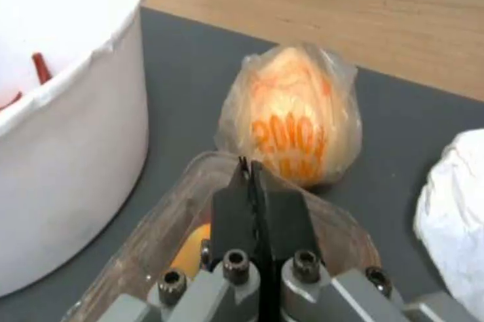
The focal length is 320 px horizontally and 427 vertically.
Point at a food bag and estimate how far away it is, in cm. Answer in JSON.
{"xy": [289, 114], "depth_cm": 17.9}
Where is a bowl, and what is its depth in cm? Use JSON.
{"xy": [10, 196], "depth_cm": 15.0}
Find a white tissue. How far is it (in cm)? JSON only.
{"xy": [477, 206], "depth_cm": 17.3}
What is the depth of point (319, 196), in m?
0.208
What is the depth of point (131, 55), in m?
0.193
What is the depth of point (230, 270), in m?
0.092
